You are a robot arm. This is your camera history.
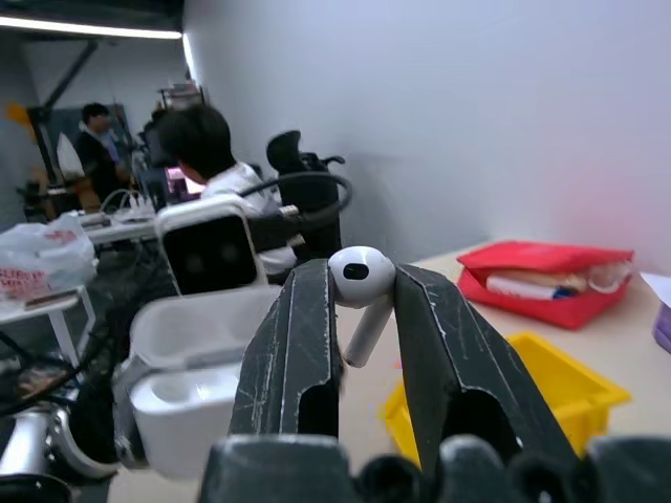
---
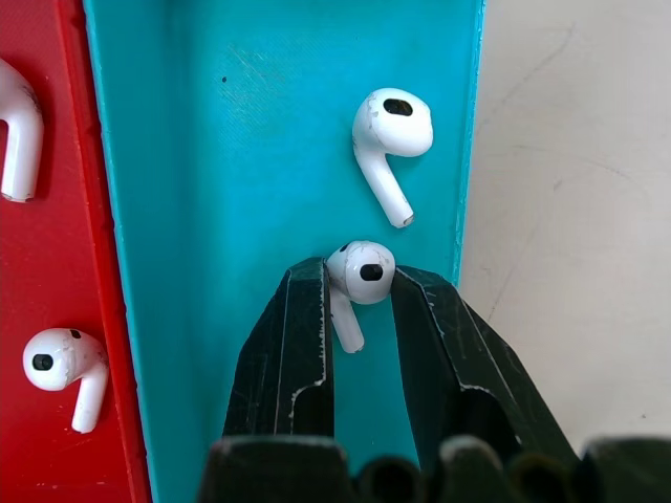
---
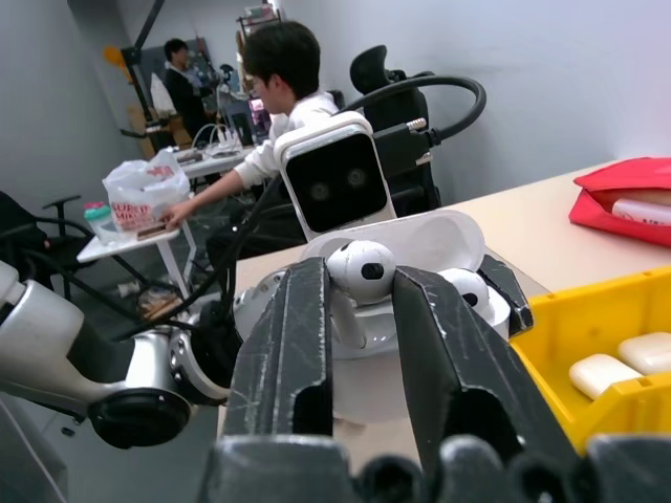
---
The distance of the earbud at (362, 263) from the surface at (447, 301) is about 27 mm.
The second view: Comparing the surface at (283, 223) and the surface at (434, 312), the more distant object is the surface at (283, 223).
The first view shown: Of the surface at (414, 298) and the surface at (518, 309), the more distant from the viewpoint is the surface at (518, 309).
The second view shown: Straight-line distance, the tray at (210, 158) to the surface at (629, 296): 116 mm.
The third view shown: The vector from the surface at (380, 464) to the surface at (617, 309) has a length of 378 mm.
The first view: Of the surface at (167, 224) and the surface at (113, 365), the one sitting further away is the surface at (113, 365).
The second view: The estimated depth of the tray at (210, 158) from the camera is 100 mm.
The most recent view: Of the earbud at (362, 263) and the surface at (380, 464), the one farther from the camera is the earbud at (362, 263).
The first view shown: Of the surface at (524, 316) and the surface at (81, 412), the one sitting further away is the surface at (524, 316).
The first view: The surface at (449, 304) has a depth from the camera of 74 mm.
